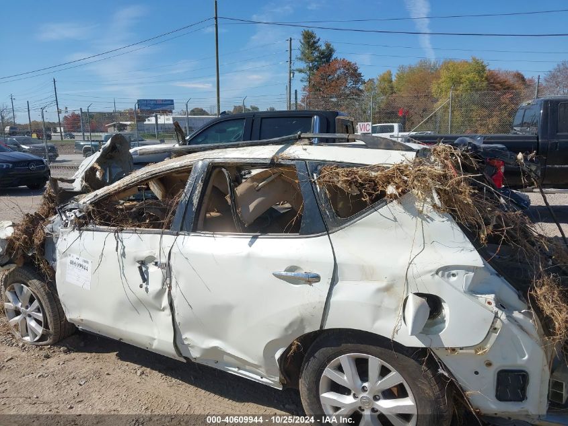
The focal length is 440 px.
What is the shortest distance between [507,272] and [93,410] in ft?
9.21

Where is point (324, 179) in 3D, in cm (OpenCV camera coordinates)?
(24, -20, 255)

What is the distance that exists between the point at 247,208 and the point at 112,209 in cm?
120

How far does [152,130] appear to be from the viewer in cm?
2506

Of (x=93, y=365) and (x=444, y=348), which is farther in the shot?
(x=93, y=365)

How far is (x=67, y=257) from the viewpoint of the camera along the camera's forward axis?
132 inches

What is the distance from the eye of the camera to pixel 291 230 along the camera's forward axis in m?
2.85

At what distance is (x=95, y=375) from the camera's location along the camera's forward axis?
11.1 feet

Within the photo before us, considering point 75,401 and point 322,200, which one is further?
point 75,401

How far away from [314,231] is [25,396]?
8.02 ft

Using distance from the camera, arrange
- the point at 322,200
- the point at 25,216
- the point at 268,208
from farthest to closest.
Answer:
1. the point at 25,216
2. the point at 268,208
3. the point at 322,200

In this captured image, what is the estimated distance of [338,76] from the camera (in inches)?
1811

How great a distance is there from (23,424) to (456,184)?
3069 millimetres

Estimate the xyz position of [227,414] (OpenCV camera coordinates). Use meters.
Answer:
(-0.37, 1.34, 2.90)

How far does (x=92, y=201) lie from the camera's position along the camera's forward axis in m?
3.34

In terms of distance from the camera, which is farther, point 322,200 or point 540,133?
point 540,133

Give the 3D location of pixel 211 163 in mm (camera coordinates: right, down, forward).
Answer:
(-490, -337, 2953)

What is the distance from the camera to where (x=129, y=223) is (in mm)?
3271

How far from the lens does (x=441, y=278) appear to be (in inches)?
85.6

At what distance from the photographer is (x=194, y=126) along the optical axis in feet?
81.8

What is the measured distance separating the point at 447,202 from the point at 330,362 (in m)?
1.08

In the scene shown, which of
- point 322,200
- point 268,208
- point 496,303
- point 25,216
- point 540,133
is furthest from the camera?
point 540,133

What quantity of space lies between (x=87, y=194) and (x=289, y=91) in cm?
2189
